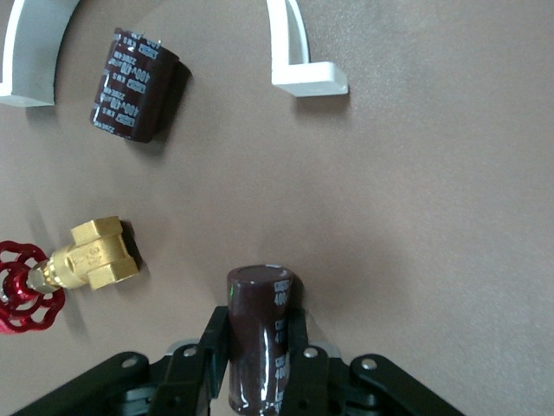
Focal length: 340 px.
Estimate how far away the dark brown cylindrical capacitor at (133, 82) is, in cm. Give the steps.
Physical span ≈ 4.5 cm
Edges: (117, 134), (148, 40)
Span in the image = √((148 − 117)² + (134 − 40)²) = 99 px
Distance = focal length × physical span / span in the image = 340 × 4.5 / 99 = 15.5 cm
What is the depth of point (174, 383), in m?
0.095
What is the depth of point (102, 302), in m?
0.201
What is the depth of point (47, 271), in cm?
17.5
